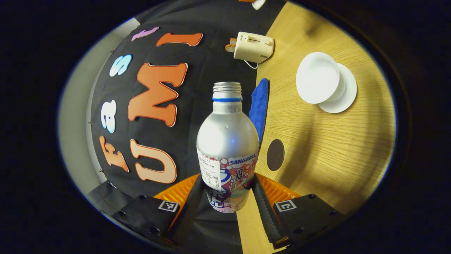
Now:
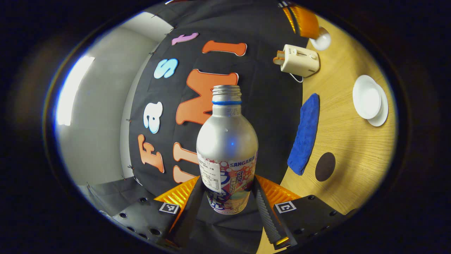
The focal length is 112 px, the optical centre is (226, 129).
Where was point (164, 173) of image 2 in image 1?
[129, 171]
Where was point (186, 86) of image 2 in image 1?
[136, 81]
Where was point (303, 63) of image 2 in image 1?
[255, 49]
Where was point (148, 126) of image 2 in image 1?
[105, 126]
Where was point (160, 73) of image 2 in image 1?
[115, 70]
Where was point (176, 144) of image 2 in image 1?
[131, 140]
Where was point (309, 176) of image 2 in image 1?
[262, 164]
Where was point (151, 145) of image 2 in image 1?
[111, 146]
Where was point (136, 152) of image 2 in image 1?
[101, 155]
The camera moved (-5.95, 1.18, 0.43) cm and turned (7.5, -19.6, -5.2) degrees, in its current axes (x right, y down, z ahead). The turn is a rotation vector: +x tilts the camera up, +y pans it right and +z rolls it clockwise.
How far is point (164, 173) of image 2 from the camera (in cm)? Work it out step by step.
In image 1: (129, 171)
Lens distortion: too large to triangulate
Depth ≈ 63.2 cm
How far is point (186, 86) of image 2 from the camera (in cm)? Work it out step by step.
In image 1: (136, 81)
Lens distortion: too large to triangulate
Depth ≈ 61.8 cm
